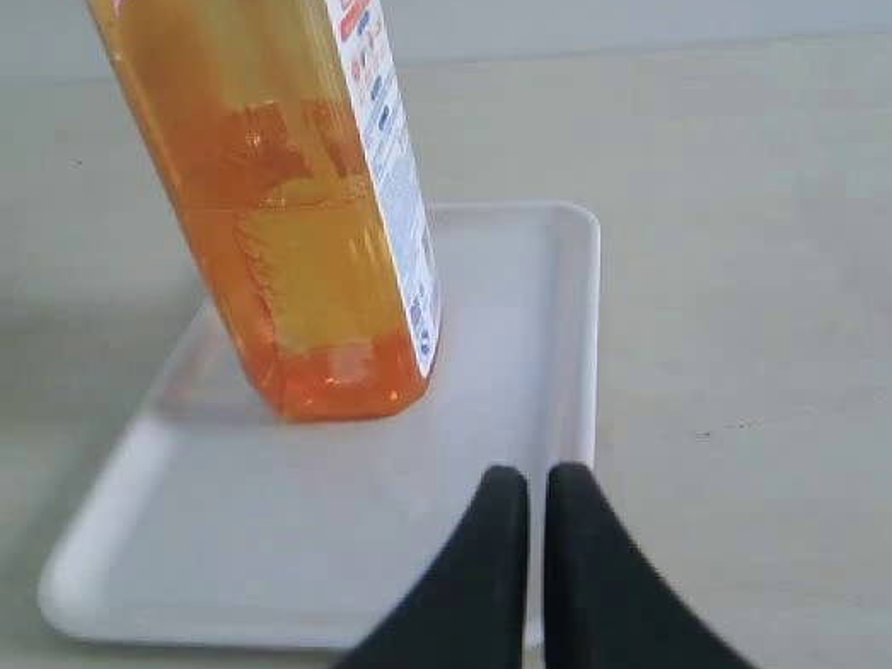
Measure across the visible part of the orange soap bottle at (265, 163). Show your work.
Physical size ≈ 9.4 cm
Opposite edges: (164, 186), (406, 133)
Apparent size = √((406 - 164)² + (186 - 133)²) = 248 px
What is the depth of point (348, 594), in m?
0.297
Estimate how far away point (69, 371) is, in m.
0.407
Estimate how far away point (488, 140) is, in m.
0.557
